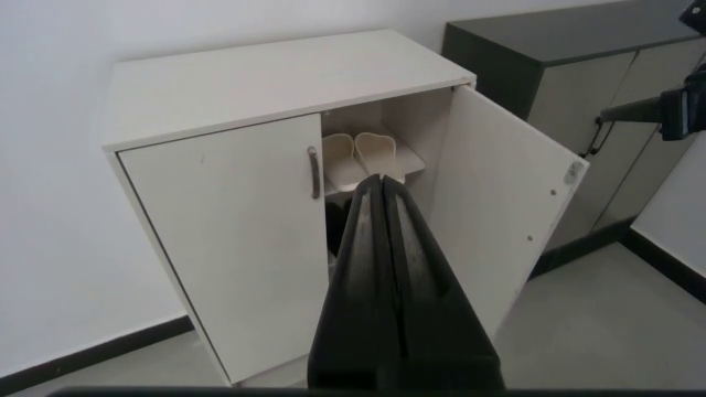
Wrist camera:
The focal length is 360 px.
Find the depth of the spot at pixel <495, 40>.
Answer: 62 cm.
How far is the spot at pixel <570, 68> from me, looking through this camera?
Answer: 56 cm.
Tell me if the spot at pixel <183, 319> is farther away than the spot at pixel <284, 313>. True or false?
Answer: True.
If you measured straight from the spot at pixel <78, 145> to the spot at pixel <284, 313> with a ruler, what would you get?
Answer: 43 cm.
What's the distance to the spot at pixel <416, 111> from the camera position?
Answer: 63 cm.
